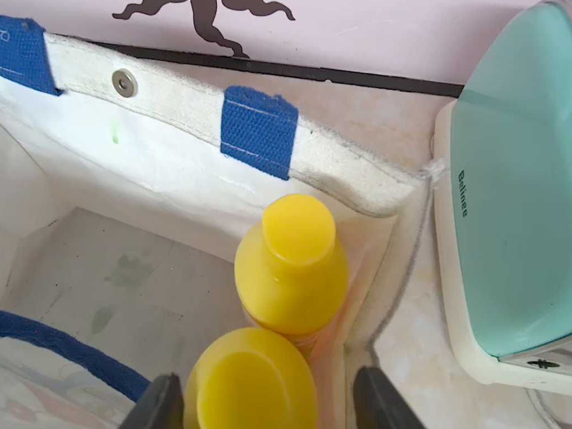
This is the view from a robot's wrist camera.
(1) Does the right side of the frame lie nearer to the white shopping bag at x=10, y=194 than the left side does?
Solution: No.
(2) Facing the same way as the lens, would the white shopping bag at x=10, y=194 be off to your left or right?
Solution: Left.
